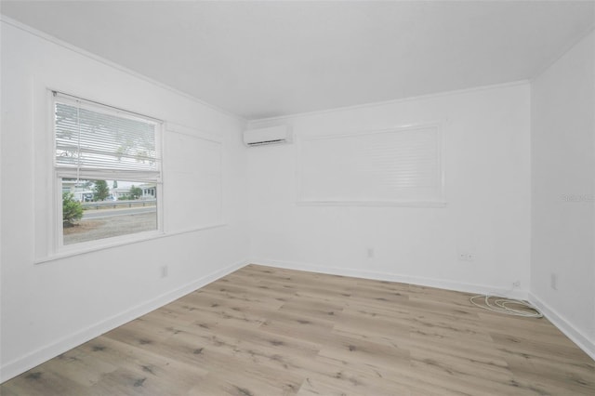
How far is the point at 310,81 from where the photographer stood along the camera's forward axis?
8.77 ft

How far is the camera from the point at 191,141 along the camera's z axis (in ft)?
10.2

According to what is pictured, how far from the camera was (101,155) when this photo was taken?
2225 mm

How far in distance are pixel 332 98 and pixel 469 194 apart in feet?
6.84

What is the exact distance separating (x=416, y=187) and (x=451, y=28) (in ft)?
6.03

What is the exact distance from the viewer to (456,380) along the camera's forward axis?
1.58 metres

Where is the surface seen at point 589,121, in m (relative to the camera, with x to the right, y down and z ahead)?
(2.27, -0.60, 1.88)

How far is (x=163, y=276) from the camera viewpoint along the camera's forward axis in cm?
272

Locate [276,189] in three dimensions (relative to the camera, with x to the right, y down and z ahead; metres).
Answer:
(-0.35, -0.15, 4.02)

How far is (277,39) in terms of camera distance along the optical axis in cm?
193

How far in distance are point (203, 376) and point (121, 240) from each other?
1534 millimetres

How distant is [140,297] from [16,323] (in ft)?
2.92

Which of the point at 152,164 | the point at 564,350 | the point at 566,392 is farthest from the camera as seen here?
the point at 152,164

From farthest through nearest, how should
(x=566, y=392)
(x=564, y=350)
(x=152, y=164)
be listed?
(x=152, y=164) > (x=564, y=350) > (x=566, y=392)

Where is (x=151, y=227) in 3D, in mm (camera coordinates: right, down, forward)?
(-1636, 327, 2701)

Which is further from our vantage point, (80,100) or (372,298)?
(372,298)

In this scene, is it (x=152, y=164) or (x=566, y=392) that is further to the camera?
(x=152, y=164)

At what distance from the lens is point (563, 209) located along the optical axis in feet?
7.11

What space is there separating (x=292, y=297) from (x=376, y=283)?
47.3 inches

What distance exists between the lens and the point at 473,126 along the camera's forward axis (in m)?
2.91

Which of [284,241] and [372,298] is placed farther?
[284,241]

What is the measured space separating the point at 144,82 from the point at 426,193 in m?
3.53

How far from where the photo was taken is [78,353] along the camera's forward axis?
6.21 ft
